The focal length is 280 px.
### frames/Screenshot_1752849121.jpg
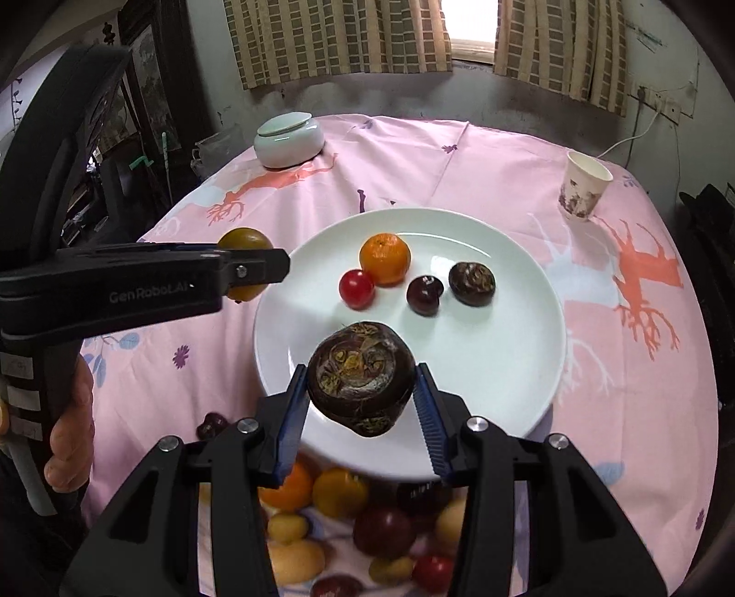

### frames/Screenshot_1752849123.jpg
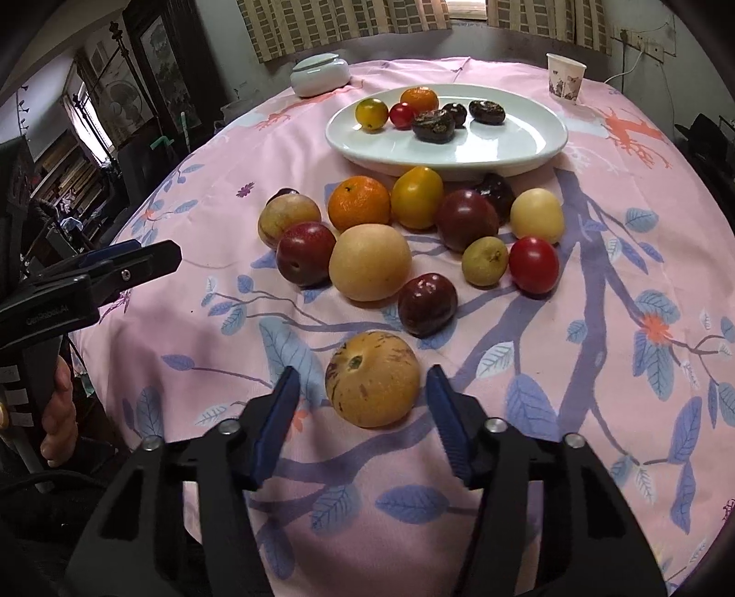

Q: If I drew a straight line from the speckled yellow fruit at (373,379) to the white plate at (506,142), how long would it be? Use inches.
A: Approximately 10.5 in.
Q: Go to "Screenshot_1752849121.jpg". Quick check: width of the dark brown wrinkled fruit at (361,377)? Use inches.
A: Approximately 1.7 in.
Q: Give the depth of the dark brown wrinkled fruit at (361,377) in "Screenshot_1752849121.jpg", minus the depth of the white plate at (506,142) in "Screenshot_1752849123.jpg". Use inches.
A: -4.9 in.
